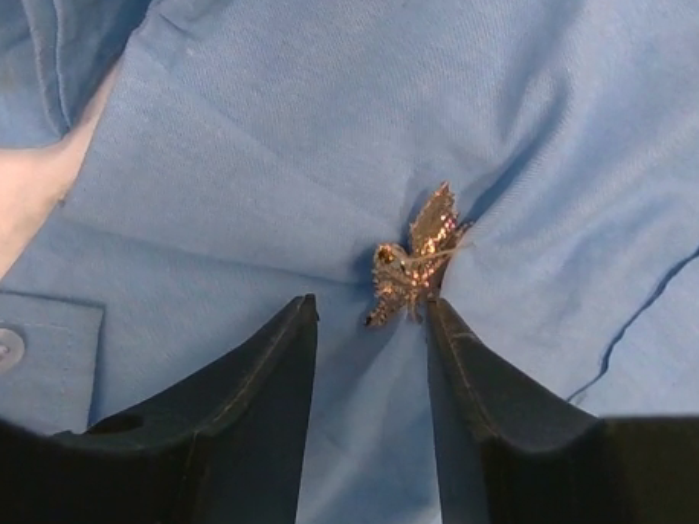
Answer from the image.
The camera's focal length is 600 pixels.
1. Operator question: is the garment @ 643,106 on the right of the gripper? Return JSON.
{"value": true}
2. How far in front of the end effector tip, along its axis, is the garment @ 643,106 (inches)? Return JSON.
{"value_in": 2.5}
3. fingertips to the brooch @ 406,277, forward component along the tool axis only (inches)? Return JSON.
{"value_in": 0.6}
